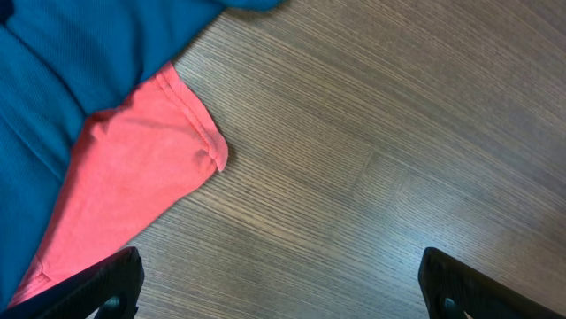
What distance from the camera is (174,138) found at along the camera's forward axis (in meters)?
0.186

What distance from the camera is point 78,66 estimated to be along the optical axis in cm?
16.6

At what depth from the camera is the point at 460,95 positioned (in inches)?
9.84

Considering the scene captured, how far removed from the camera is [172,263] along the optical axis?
8.14 inches

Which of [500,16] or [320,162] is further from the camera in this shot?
[500,16]

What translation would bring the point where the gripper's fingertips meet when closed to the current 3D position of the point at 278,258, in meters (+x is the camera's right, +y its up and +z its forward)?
(-0.003, -0.042, 0.127)

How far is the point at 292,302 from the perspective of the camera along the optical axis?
0.226 metres

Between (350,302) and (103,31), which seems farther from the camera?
(350,302)

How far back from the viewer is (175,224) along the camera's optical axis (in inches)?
8.12

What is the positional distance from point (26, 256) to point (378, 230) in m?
0.244

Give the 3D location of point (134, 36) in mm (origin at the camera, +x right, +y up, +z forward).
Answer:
(-95, 79, 181)

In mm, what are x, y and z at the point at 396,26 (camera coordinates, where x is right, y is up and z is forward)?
(93, 111, 235)

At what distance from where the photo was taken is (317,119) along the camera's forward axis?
22.5 cm

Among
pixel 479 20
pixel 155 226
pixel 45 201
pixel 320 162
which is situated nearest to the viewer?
pixel 45 201

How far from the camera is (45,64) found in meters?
0.158

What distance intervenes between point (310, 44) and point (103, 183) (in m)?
0.180

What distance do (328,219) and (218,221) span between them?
8.5cm

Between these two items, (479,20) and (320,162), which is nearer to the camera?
(320,162)

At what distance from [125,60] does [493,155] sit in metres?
0.308

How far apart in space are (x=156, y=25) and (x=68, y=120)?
0.080m

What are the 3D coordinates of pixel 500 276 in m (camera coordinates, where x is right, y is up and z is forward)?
(0.203, -0.109, 0.266)

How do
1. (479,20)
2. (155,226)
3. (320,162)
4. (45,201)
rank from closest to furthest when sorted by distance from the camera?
(45,201), (155,226), (320,162), (479,20)

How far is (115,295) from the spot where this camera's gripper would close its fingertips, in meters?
0.049

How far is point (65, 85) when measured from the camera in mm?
165

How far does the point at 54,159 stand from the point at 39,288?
0.085 metres

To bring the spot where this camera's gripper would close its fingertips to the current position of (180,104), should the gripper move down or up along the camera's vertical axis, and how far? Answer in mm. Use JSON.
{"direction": "up", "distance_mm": 72}

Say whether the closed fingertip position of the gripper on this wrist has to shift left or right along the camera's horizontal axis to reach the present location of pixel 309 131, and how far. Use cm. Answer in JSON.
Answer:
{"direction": "right", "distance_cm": 2.1}
